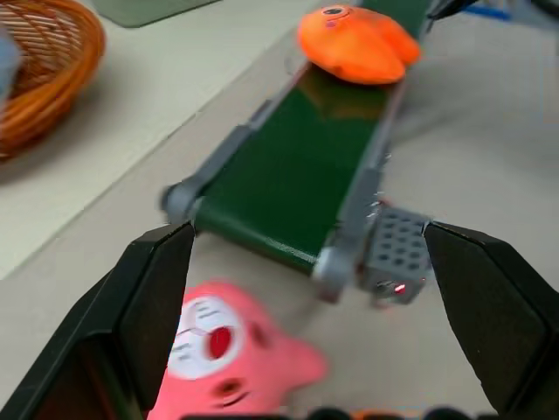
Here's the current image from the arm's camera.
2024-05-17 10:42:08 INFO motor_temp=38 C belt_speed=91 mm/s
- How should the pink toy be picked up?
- Gently, around its body.
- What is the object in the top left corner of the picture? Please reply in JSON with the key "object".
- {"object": "woven basket"}
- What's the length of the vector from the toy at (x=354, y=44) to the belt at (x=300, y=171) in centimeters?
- Roughly 13.6cm
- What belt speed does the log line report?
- The log reports a belt speed of 91 mm/s.
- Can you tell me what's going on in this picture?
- A gripper's dark jaws frame a small green conveyor belt carrying an orange toy, with a pink toy star-like figure lying nearby on a pale surface.
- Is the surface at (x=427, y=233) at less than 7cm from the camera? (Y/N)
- N
